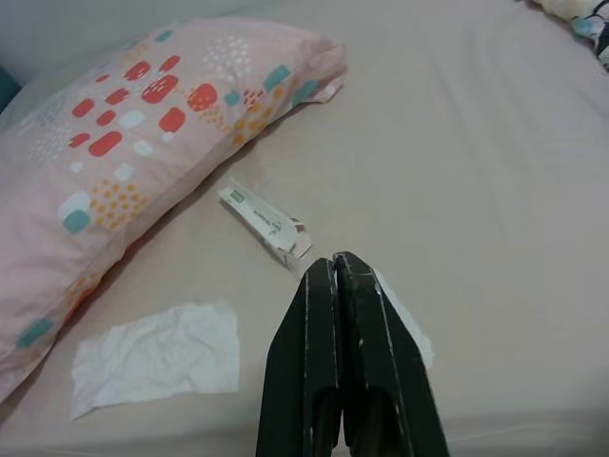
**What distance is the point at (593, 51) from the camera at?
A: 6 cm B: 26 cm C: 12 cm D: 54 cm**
D

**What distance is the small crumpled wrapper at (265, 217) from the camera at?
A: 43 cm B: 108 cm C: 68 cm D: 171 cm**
A

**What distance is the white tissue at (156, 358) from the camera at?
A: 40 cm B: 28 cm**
A

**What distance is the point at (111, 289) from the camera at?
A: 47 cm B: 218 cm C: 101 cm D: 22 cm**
A

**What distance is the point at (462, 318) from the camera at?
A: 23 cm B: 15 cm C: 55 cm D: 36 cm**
D

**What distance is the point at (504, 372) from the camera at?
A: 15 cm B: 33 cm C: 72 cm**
B

